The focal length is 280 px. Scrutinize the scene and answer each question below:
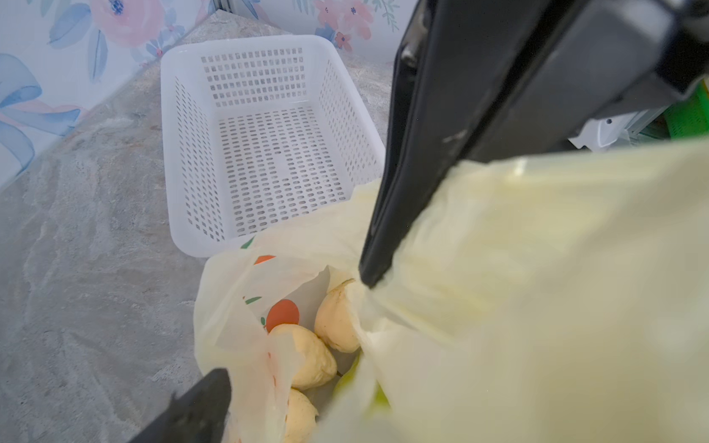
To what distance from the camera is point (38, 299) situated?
1.181 feet

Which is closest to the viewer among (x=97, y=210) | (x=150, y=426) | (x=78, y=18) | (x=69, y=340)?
(x=150, y=426)

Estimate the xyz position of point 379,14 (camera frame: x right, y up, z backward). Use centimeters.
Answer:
(5.5, 41.9, -60.6)

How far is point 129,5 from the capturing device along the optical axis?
0.52 m

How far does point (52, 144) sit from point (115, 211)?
0.559 feet

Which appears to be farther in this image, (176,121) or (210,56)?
(210,56)

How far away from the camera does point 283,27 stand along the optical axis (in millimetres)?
703

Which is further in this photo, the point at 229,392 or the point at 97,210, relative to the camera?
the point at 97,210

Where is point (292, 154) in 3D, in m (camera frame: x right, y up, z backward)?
(-0.107, 0.109, -0.496)

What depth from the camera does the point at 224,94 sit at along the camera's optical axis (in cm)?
50.3

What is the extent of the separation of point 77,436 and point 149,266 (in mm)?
172

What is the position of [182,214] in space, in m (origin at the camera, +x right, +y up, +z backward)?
(-0.186, 0.007, -0.317)

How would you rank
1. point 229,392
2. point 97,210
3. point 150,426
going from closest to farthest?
point 150,426
point 229,392
point 97,210

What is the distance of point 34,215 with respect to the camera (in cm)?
40.7

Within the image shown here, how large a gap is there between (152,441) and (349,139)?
0.42 metres

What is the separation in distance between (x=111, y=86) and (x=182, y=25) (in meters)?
0.20

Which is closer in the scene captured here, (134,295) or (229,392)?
(229,392)

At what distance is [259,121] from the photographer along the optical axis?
20.66 inches

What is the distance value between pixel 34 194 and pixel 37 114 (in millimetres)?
124

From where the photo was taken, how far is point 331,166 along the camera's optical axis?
1.616 ft

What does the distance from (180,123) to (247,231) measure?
0.16 meters

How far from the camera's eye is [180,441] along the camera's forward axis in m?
0.07

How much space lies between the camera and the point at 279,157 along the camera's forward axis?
19.35 inches
